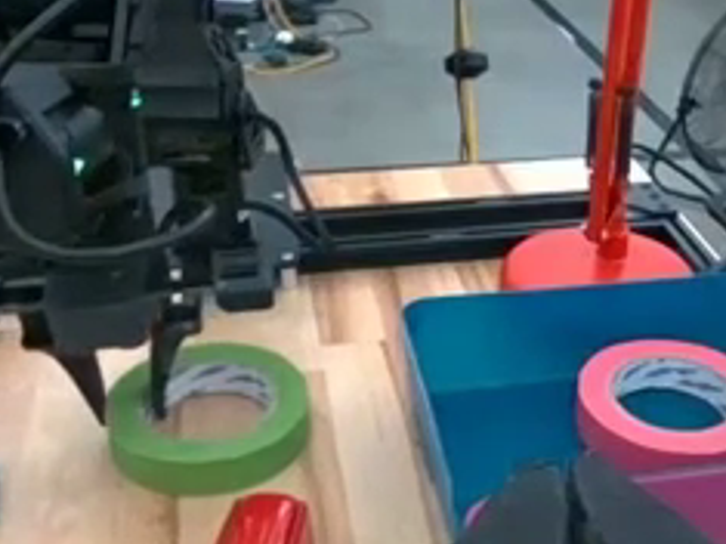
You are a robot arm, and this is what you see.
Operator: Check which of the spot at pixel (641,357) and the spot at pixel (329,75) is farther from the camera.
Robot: the spot at pixel (329,75)
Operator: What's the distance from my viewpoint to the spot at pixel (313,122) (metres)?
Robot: 3.30 m
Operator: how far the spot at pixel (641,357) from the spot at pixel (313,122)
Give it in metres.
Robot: 2.74 m
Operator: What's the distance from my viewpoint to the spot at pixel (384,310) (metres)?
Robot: 0.74 m
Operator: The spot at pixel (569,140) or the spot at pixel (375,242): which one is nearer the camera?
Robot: the spot at pixel (375,242)
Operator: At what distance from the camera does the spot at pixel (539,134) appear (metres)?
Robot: 3.20 m
